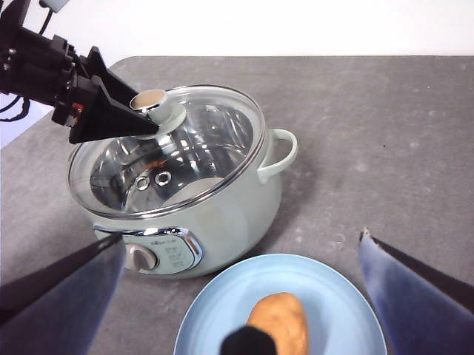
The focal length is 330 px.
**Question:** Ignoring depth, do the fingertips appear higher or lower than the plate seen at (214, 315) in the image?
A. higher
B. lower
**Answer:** A

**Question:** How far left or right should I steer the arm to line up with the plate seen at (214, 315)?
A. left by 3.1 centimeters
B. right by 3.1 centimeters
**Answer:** A

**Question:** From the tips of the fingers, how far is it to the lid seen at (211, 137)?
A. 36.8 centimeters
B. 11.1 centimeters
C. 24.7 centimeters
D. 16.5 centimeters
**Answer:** A

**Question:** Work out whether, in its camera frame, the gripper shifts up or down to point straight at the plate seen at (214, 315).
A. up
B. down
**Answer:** B

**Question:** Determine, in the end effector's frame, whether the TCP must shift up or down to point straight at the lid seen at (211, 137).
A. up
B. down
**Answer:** B

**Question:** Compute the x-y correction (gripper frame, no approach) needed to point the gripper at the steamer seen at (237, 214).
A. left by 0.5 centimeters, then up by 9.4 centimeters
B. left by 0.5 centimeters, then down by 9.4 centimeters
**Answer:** B

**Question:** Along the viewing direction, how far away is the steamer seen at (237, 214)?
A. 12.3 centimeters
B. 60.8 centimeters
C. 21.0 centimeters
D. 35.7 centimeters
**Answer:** D

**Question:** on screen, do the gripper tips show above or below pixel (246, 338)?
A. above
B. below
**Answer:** A

